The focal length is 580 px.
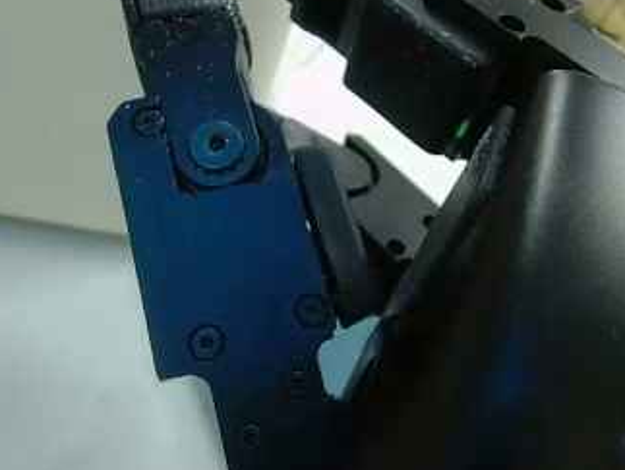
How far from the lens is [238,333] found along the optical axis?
0.074m

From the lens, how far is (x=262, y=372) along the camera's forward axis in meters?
0.074

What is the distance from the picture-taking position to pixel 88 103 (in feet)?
0.657

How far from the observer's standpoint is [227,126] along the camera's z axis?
7.5 centimetres

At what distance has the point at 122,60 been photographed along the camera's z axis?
0.193 m

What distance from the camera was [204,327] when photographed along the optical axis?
2.93 inches

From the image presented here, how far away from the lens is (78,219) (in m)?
0.225

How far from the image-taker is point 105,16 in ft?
0.600

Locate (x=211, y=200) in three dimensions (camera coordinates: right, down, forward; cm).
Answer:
(-1.3, -0.4, 7.5)

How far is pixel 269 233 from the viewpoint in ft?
0.245
